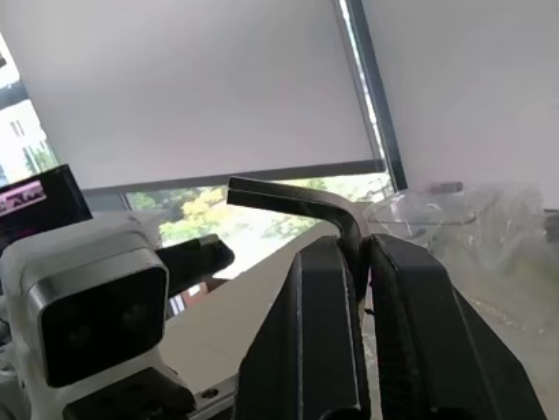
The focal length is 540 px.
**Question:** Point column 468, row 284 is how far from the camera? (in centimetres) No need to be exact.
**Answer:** 55 centimetres from the camera.

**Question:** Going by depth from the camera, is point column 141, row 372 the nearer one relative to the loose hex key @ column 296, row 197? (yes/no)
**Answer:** No

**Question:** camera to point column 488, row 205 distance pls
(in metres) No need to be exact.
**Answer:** It's 0.63 metres away.

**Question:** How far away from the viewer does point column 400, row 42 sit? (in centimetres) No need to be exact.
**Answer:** Looks like 86 centimetres.

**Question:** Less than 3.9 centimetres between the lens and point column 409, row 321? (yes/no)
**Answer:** No

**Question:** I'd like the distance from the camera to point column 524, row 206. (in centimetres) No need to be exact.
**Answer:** Looks like 60 centimetres.

